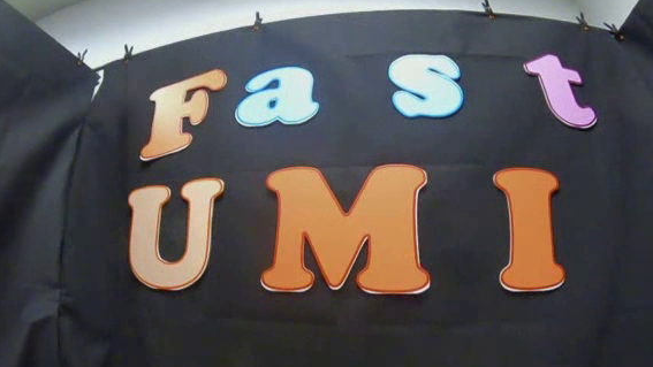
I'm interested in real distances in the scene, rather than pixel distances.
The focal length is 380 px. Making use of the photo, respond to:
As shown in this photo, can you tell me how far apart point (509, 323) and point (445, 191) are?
35.5cm

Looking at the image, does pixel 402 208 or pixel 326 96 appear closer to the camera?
pixel 402 208

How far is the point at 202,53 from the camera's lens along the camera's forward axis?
1253 millimetres

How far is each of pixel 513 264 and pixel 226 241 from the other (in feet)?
2.167

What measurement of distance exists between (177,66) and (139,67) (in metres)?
0.223

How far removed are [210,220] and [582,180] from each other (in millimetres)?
929

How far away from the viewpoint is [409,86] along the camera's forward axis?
97.3 centimetres

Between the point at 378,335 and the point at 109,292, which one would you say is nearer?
the point at 378,335

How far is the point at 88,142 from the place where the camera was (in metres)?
1.199

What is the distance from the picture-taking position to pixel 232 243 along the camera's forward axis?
87.5 cm

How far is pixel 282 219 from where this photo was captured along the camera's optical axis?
865mm

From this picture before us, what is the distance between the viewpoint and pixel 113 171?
109.8 centimetres

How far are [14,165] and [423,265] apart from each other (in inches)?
48.66

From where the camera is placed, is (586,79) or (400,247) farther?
(586,79)

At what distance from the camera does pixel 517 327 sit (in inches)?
25.56

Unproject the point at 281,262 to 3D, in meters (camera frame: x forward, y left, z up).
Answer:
(0.818, 0.100, -0.201)

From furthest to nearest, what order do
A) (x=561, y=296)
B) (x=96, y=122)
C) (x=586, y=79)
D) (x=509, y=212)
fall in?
(x=96, y=122) → (x=586, y=79) → (x=509, y=212) → (x=561, y=296)

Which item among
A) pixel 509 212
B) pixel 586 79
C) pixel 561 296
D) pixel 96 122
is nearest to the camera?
pixel 561 296

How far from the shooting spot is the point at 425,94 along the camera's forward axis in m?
0.952

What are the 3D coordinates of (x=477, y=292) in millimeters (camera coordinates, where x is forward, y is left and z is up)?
(701, -313, -244)

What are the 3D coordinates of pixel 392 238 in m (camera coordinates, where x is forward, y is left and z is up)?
(0.786, -0.140, -0.131)

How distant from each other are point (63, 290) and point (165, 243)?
431 millimetres

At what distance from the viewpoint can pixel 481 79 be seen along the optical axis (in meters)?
0.943
